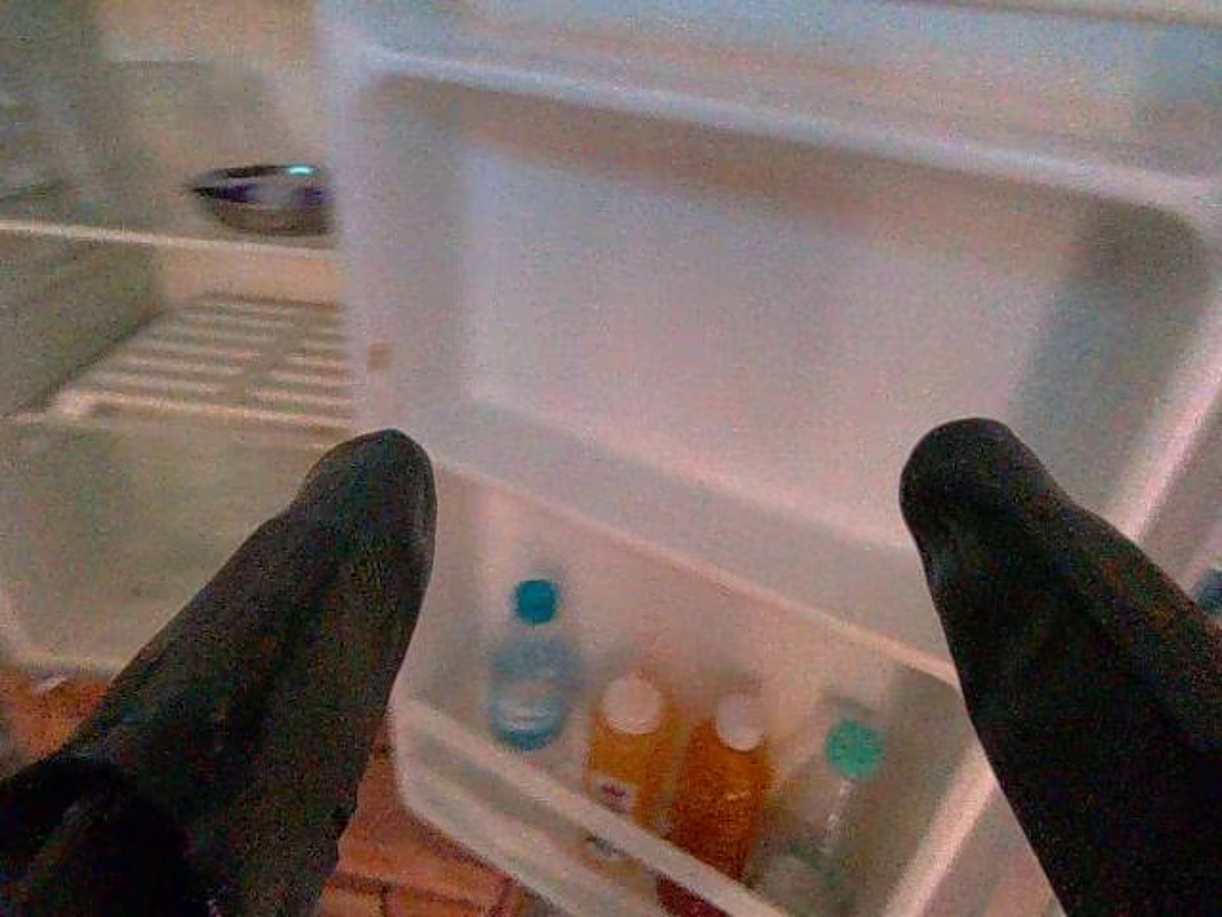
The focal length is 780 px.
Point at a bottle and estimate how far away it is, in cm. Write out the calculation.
Pixel: (531, 688)
Edge pixels: (491, 664), (575, 664)
Size in the image = 575 - 491 = 84 px
Real size ≈ 5.6 cm
Depth = focal length × real size / size in the image = 780 × 5.6 / 84 = 52.0 cm
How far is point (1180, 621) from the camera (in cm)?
6.5
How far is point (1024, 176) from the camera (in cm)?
22.3
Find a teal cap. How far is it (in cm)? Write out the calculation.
Pixel: (854, 744)
Edge pixels: (826, 736), (881, 763)
Size in the image = √((881 - 826)² + (763 - 736)²) = 61 px
Real size ≈ 3.3 cm
Depth = focal length × real size / size in the image = 780 × 3.3 / 61 = 42.2 cm
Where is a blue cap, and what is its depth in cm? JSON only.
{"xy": [537, 597], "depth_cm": 48.0}
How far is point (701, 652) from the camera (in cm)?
46.6
